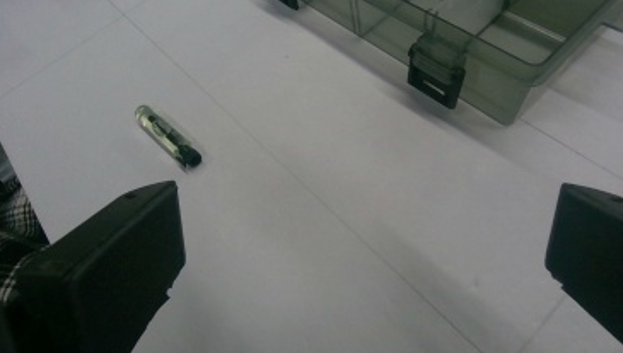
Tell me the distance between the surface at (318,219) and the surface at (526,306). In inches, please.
Roughly 3.5 inches

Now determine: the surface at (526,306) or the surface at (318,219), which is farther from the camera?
The surface at (318,219)

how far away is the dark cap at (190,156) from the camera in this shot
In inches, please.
Roughly 7.4 inches

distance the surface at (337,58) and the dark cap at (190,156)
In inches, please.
Roughly 3.7 inches

